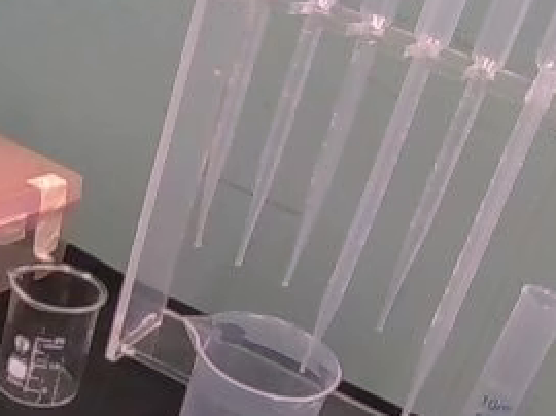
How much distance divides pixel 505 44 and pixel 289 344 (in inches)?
5.60

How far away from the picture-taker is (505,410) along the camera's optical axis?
269mm

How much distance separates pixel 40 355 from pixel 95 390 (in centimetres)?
4.2

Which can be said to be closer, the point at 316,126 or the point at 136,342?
the point at 136,342

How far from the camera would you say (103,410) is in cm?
34.6

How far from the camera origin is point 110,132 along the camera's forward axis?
751 millimetres

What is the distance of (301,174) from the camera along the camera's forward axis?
0.663m

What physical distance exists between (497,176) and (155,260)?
15.7cm

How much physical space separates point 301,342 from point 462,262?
3.23 inches

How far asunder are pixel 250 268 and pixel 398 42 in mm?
404

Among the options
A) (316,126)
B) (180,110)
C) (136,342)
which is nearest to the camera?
(180,110)

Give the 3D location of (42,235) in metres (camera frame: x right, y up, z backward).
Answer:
(-0.117, -0.015, -0.411)

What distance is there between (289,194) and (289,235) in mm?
35

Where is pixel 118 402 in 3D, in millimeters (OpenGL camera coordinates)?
(-70, -86, -354)

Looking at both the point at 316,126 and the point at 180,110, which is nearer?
the point at 180,110

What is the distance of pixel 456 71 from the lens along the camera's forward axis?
316 millimetres

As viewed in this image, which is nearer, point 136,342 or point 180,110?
point 180,110

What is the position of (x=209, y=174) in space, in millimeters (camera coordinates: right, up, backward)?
(-32, 15, -383)

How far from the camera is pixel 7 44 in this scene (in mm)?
773

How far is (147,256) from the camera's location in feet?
1.202

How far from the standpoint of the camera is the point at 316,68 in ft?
2.147

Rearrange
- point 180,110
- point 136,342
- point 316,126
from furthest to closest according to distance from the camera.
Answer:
point 316,126 > point 136,342 > point 180,110

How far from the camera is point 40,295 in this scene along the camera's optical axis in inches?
13.66
